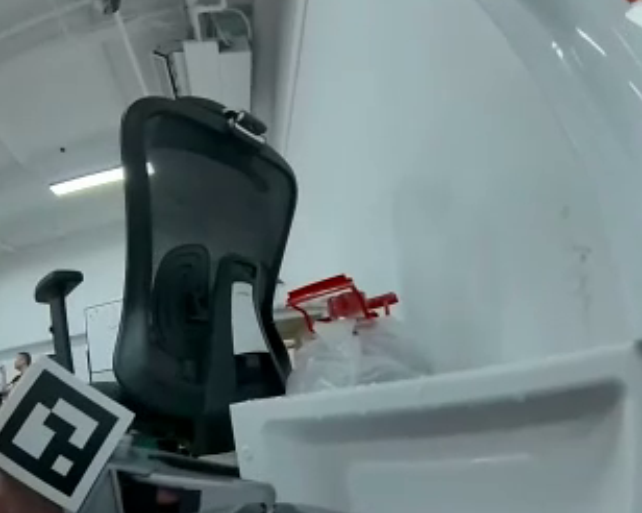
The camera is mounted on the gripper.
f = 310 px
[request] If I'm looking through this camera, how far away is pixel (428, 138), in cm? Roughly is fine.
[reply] 79
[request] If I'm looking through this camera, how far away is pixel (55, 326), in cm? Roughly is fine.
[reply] 54
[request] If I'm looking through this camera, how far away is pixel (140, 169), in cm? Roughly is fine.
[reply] 54
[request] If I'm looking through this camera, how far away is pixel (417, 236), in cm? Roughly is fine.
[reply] 89
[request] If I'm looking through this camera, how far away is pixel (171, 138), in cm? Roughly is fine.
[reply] 60
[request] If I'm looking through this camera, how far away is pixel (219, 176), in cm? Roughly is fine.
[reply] 71
